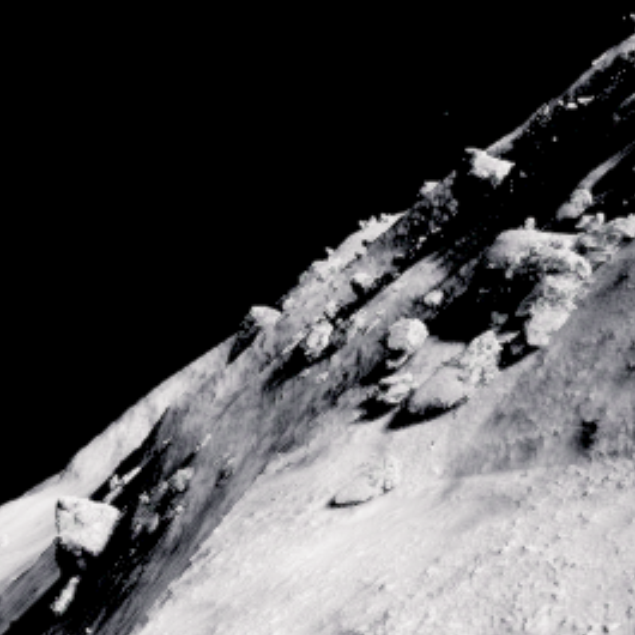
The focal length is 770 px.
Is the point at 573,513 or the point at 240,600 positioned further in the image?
the point at 240,600

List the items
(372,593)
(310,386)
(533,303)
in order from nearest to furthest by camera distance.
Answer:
(372,593)
(533,303)
(310,386)

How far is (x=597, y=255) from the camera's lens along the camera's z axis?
1183 cm

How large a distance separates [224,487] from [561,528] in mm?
27339

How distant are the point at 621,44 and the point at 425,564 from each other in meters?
67.7

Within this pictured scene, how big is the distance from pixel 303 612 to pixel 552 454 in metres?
3.01

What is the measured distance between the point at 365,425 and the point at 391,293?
2513cm

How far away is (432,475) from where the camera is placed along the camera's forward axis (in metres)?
9.74

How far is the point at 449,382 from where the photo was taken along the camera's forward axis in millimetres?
11248

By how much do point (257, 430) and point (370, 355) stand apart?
645 cm

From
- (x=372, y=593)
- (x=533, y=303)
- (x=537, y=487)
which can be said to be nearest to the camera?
(x=372, y=593)

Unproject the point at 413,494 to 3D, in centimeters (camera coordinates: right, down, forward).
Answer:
(121, 219, 928)

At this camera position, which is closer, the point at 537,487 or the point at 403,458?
the point at 537,487

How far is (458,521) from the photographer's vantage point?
7387mm

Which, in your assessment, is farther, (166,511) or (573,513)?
(166,511)

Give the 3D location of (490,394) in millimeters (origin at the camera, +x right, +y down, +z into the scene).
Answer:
(2491, 1104, 10643)

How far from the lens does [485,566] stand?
5.85 m

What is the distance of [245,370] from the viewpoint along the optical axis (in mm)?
72724

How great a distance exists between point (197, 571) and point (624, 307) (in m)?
6.20

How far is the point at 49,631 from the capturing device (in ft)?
123

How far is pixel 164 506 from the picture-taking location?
36426mm

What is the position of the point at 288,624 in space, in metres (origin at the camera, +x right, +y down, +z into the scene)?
(-0.20, 2.58, 6.49)

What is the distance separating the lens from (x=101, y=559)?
38.3 metres
